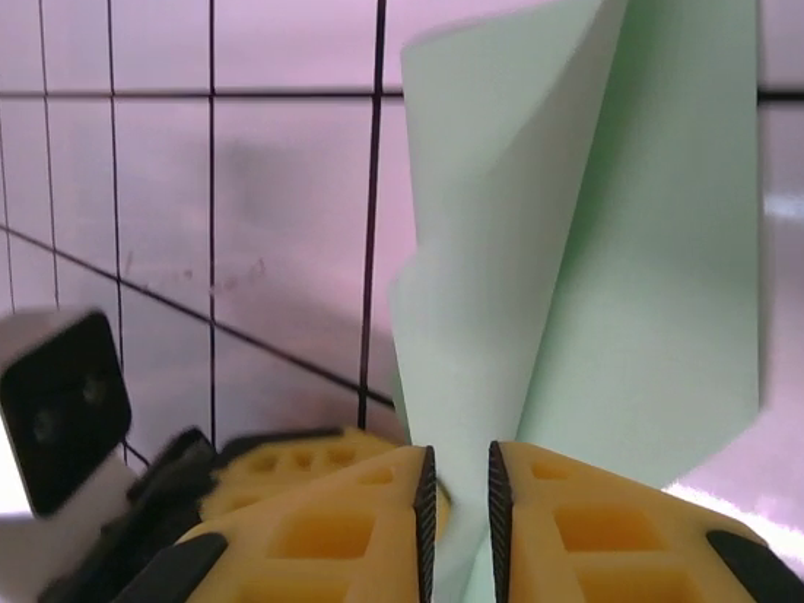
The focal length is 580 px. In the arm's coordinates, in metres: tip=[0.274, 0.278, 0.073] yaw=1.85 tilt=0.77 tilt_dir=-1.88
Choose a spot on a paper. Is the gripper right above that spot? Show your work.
Paper: at (585, 324)
Spot straight below the gripper: (621, 385)
Gap right in the image: about -0.009 m
Gap up in the image: about 0.014 m
Image right, in the arm's axes = (cos(yaw), sin(yaw)) = (cos(1.85), sin(1.85)) = (-0.276, 0.961)
Image up, in the arm's axes = (-sin(yaw), cos(yaw)) = (-0.961, -0.276)
Move = gap right * image right + gap up * image up = -0.009 * (-0.276, 0.961) + 0.014 * (-0.961, -0.276) = (-0.011, -0.013) m
Goal = tip + move = (0.274, 0.278) + (-0.011, -0.013) = (0.263, 0.265) m
Distance to move = sqrt((-0.011)^2 + (-0.013)^2) = 0.017 m
Lined up (within 0.02 m)? 0.017 < 0.02, so yes
